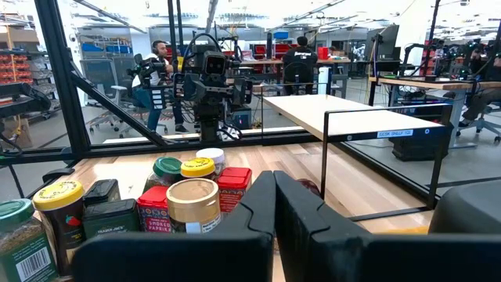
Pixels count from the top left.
**Along the gripper's pointing direction, how far is the fingertip plane from the green-lidded spice jar near (110, 218)? Measure in centimeters.**
About 16.0 centimeters, forward only.

**What's the lateral misalignment of the white-lidded jar near (213, 153) relative to the jaws? Measure in centimeters.**
Looks like 7.2 centimeters to the left.

**Looking down the gripper's axis, how far ahead of the tips is the white-lidded jar near (213, 153)? Measure in centimeters.**
The white-lidded jar near (213, 153): 29.4 centimeters.

**whats the distance gripper tips -> the green lid near (167, 164)
Measure in centimeters.**
30.0 centimeters from the fingertips.

